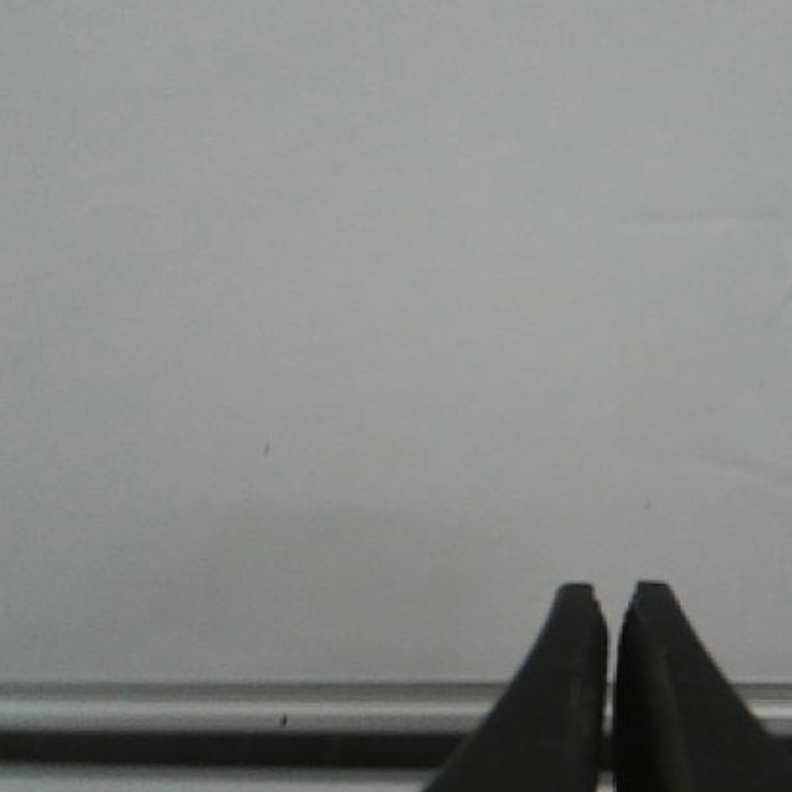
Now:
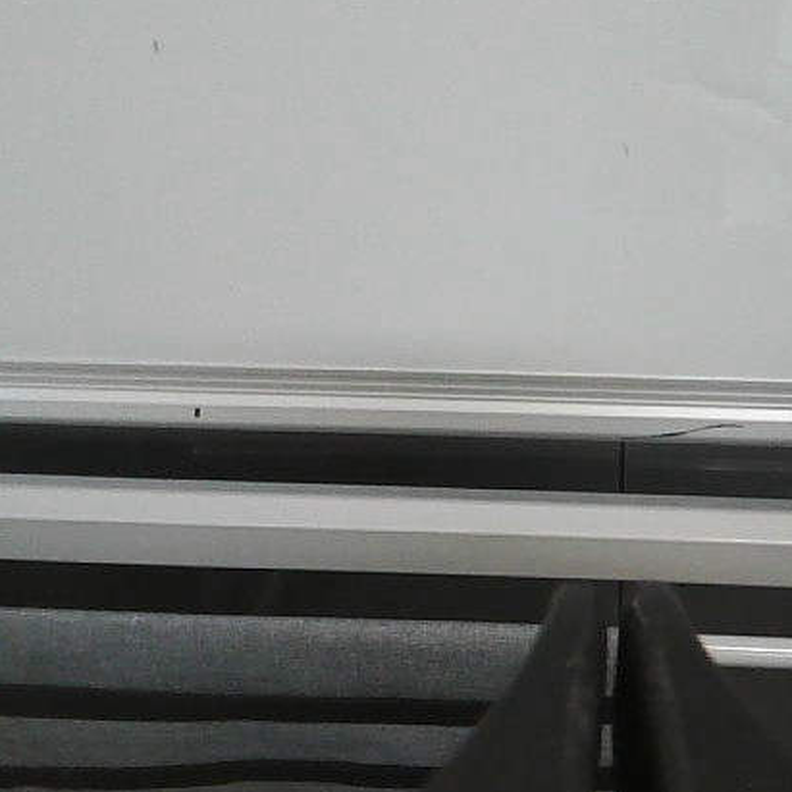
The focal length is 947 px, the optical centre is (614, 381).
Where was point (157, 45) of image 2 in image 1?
[264, 442]
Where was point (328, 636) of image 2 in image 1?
out of view
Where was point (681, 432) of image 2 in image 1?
hidden
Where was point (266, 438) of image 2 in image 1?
[340, 741]
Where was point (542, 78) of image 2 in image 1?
[574, 455]
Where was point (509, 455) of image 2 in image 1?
hidden
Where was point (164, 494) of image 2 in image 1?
[247, 788]
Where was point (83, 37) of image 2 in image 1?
[206, 440]
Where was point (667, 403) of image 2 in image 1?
hidden
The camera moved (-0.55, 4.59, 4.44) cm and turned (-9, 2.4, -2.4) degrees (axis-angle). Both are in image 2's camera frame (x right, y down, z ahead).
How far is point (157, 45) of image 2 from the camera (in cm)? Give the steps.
In image 1: (264, 442)
Lens distortion: small
Corrected for the turn = (264, 442) rotated by (9, -2.4, 2.4) degrees = (218, 277)
Shift in y = 277 - 45 = 232 px
Pixels from centre = 277 - 381 = -104 px
Depth = (focal length * move down - pixels from centre * move ahead) / shift = (947 * 4.59 - (-104) * 4.44) / 232 = (4346.73 - (-461.76)) / 232 = 4808.49 / 232 = 20.7 cm
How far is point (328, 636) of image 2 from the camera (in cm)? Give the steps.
In image 1: out of view, so can't triangulate
Depth: about 32.0 cm
